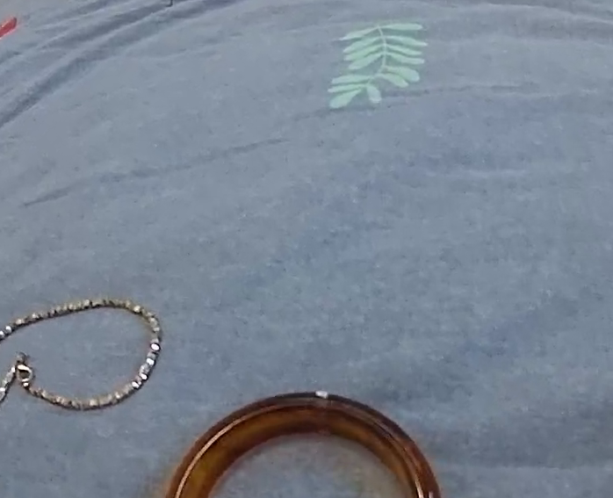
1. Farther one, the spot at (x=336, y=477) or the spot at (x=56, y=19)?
spot at (x=56, y=19)
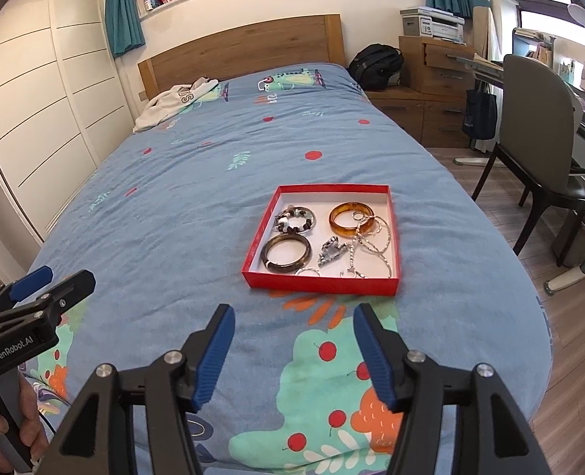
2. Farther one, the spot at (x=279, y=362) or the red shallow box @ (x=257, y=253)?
red shallow box @ (x=257, y=253)
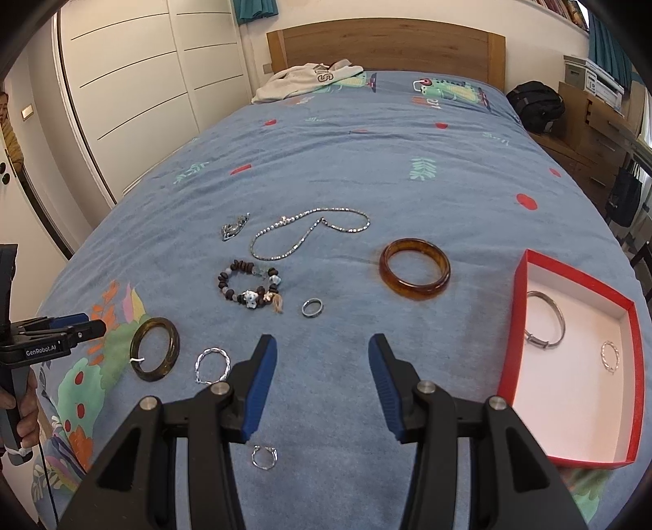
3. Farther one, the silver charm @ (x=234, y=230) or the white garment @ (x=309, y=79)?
white garment
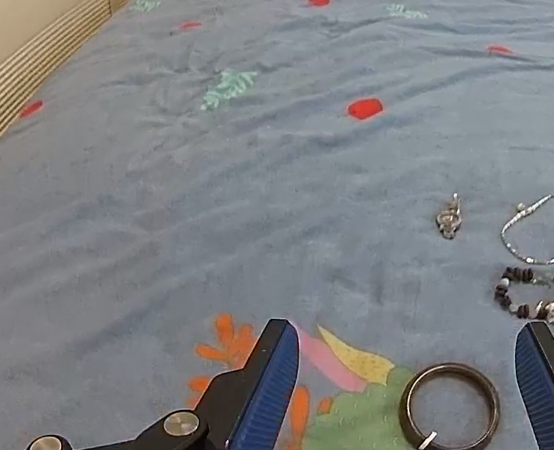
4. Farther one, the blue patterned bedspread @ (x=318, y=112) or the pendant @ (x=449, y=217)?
blue patterned bedspread
